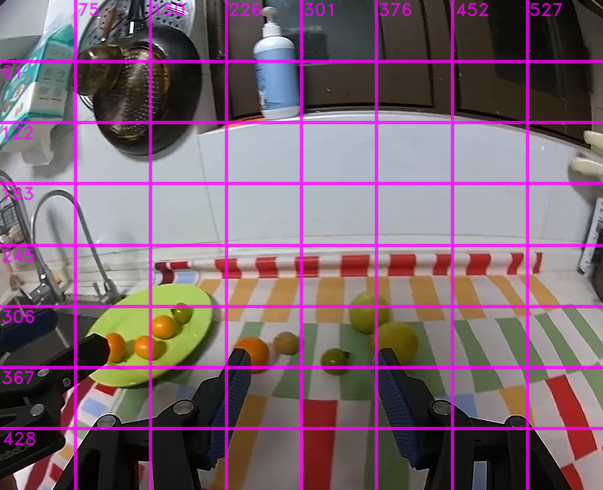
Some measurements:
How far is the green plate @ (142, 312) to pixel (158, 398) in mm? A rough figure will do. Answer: 189
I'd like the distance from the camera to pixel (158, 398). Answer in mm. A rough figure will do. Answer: 244
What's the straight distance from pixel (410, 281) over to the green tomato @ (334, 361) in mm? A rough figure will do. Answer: 209
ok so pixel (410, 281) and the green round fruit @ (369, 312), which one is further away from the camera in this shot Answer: pixel (410, 281)
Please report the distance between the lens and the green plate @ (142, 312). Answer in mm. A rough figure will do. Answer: 391
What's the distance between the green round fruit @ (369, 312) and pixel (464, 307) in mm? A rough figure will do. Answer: 152
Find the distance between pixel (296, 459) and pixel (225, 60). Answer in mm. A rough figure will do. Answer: 558
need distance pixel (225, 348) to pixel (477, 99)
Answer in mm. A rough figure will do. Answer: 547
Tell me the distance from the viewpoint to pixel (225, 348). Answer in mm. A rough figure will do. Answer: 315
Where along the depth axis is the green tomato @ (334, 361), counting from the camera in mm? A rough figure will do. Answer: 258
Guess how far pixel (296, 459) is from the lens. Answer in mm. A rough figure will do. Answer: 181
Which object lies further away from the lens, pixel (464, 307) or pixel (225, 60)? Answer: pixel (225, 60)
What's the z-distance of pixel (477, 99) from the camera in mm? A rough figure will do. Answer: 355
